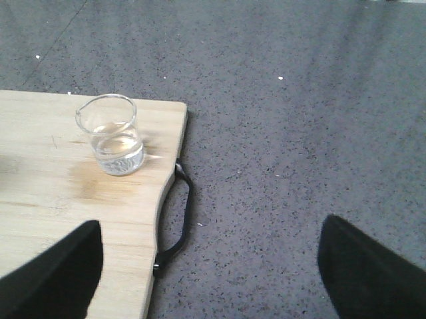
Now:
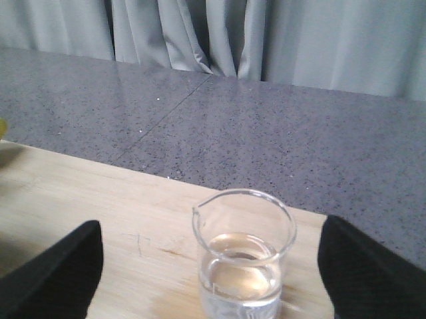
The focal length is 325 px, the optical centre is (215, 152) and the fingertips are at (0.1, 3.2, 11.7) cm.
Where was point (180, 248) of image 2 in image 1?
[83, 138]
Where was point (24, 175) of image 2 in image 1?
out of view
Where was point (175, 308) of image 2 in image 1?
[84, 170]
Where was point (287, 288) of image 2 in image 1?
[150, 148]
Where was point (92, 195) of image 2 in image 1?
[11, 115]
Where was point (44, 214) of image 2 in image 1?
out of view
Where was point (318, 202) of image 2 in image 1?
[182, 93]
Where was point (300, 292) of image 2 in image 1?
[158, 148]
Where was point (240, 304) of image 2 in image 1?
[120, 157]
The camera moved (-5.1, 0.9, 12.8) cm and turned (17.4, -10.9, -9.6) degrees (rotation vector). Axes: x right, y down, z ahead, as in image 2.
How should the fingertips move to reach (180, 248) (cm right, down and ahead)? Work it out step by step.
In image 1: (83, 138)
Lens distortion: small
Without the rotation = (83, 138) rotated by (-17.4, 10.9, 9.6) degrees = (144, 220)
Shift in x = 144 - 180 = -36 px
Pixels from centre = 144 - 215 = -71 px
Depth = (focal length · move right - pixels from centre · move ahead) / shift = (325 · (-5.1) - (-71) · 12.8) / (-36) = (-1657.5 - (-908.8)) / (-36) = -748.7 / (-36) = 20.8 cm
Right of the camera = (x - centre x) · depth / focal length = (180 - 215) · 20.8 / 325 = -2.2 cm
Down from the camera = (y - centre y) · depth / focal length = (248 - 152) · 20.8 / 325 = 6.1 cm
From the fingertips = (right, down, depth) - fingertips = (-2.2, 6.1, 20.8) - (0.1, 3.2, 11.7) = (-2.3, 2.9, 9.1) cm
Between the fingers? no
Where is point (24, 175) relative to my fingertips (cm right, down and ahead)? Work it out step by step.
In image 1: out of view, so can't triangulate
Depth by eye ≈ 28.3 cm
Right of the camera ≈ -16.4 cm
Down from the camera ≈ 2.0 cm
From the fingertips = (right, down, depth) - fingertips = (-16.4, 2.0, 28.3) - (0.1, 3.2, 11.7) = (-16.5, -1.2, 16.6) cm
Between the fingers? no
